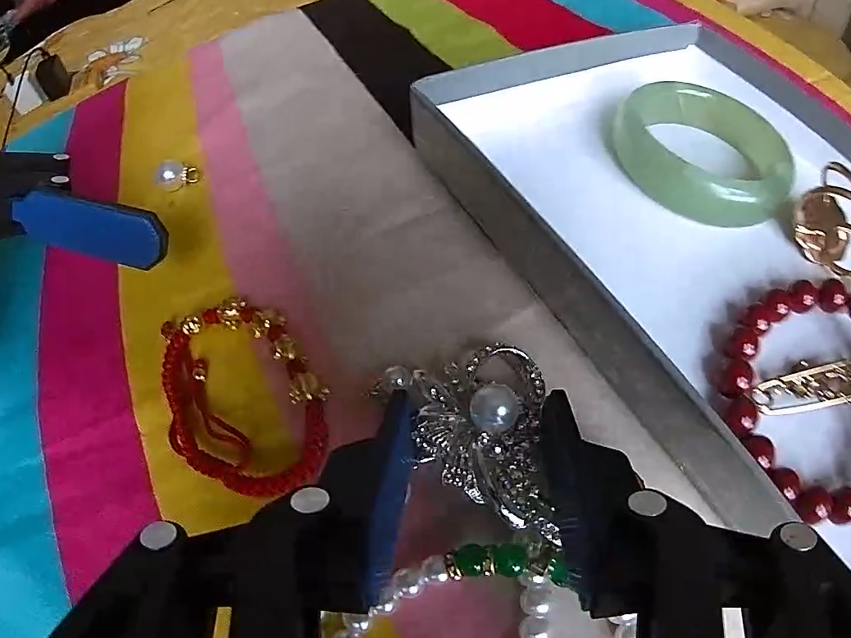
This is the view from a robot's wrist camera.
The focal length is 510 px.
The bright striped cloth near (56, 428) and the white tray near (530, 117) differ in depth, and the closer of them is the bright striped cloth.
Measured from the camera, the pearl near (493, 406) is 0.12 m away.
